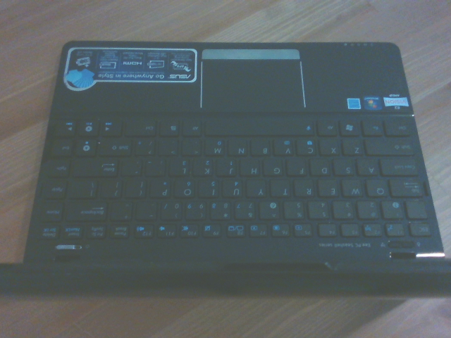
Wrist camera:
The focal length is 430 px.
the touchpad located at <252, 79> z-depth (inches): 14
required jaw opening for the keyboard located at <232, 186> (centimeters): 9
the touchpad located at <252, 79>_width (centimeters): 9
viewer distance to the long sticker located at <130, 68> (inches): 14
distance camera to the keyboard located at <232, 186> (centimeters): 33
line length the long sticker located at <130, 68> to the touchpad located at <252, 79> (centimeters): 10
